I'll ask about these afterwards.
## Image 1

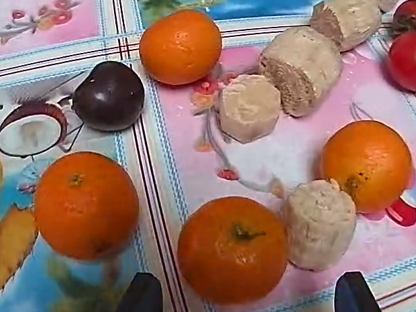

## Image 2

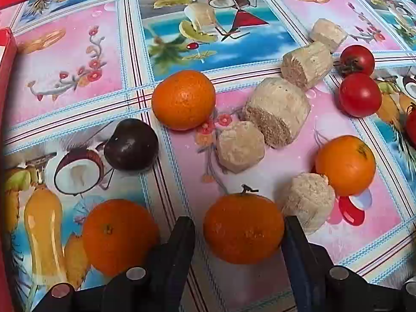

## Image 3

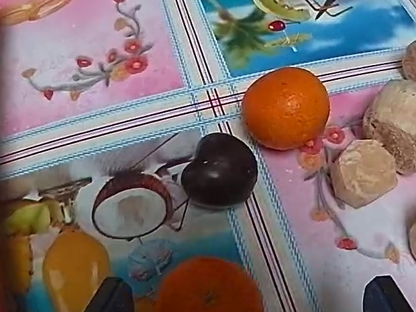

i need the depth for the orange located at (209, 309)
119 mm.
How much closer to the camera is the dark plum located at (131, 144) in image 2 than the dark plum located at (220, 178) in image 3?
27 mm.
